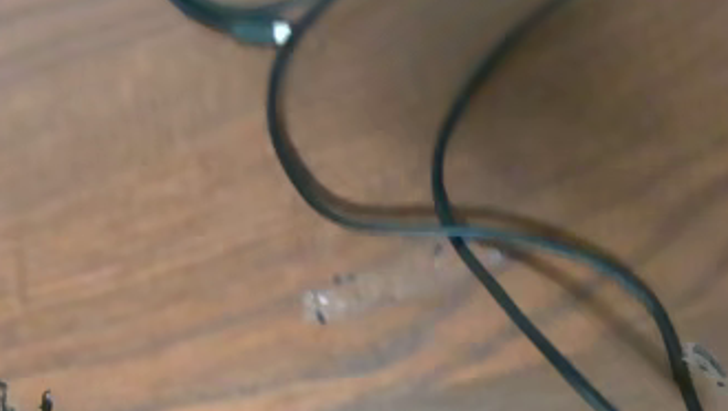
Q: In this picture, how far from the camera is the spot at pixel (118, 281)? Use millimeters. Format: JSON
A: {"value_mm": 315}
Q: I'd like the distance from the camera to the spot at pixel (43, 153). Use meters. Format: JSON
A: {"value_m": 0.340}
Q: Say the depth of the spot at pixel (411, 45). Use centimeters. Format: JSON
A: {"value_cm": 31.3}
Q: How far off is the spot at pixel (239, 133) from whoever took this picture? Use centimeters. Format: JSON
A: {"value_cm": 32.1}
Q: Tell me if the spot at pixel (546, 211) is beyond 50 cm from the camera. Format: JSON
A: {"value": false}
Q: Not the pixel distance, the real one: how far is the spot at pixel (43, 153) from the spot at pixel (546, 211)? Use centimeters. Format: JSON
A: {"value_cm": 23.4}
